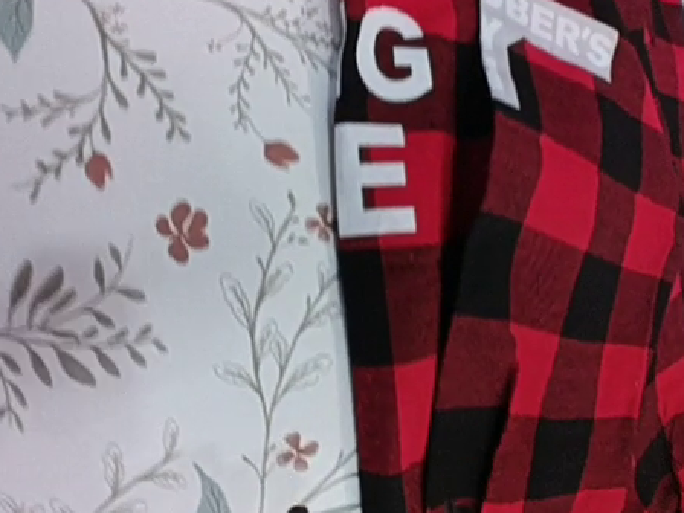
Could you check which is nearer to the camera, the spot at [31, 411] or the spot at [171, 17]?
The spot at [31, 411]
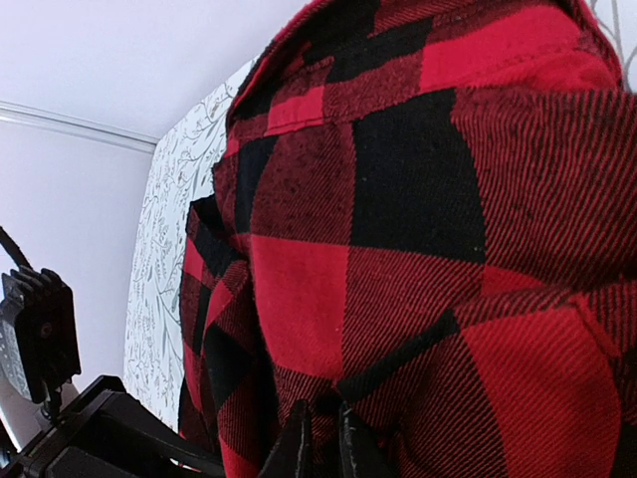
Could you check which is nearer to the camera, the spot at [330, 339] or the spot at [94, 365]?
The spot at [330, 339]
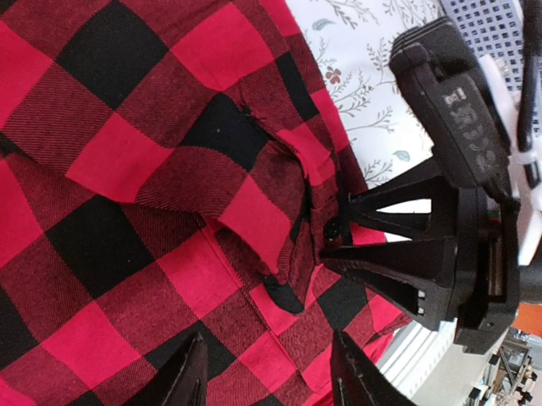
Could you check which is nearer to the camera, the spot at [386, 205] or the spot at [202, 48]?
The spot at [202, 48]
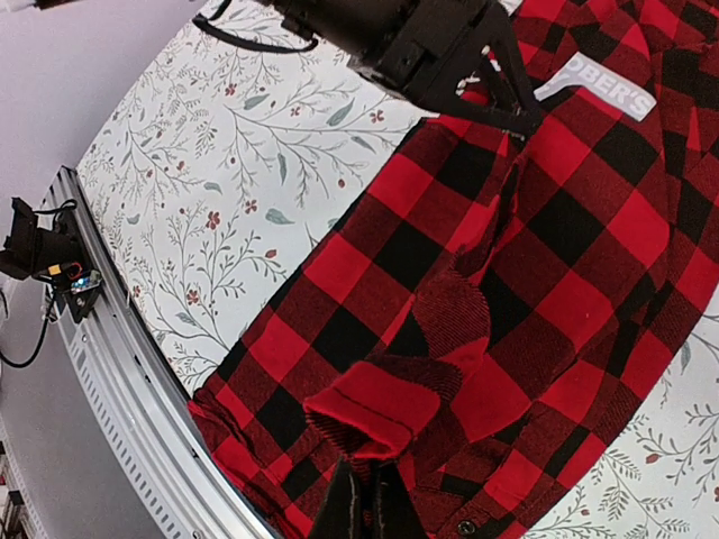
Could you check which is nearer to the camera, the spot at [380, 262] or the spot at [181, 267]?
The spot at [380, 262]
